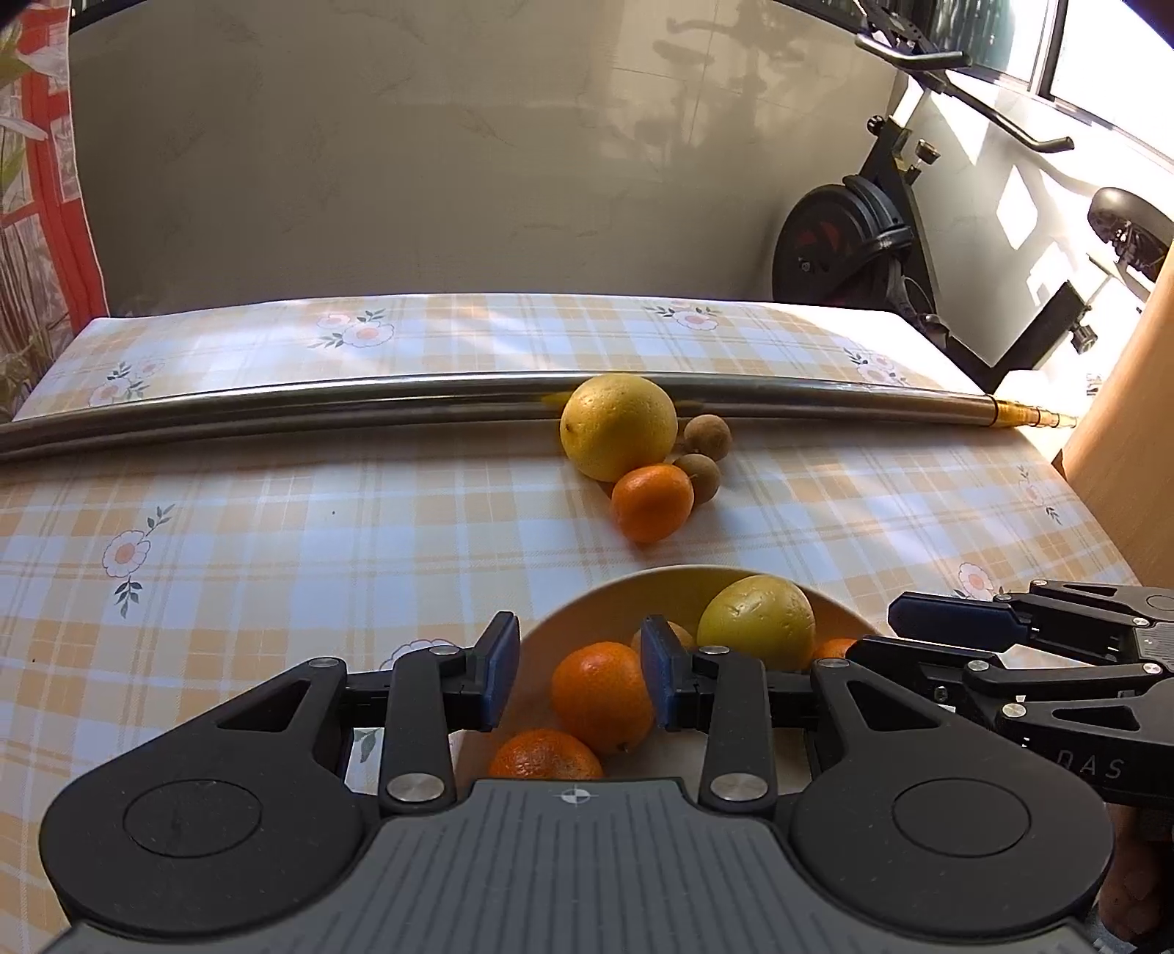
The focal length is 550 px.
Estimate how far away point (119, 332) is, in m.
0.357
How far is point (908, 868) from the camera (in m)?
0.041
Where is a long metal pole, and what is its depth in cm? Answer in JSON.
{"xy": [503, 395], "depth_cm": 29.9}
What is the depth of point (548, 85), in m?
1.034
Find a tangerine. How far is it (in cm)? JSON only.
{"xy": [601, 704], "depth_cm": 16.7}
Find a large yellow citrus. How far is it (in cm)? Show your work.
Pixel: (617, 425)
Endpoints: (563, 447), (671, 400)
Span in the image = sqrt((671 - 563)^2 + (447 - 400)^2) = 118 px
Real span: about 5.9 cm
Distance from the camera = focal length * real span / span in the image = 550 * 5.9 / 118 = 27.5 cm
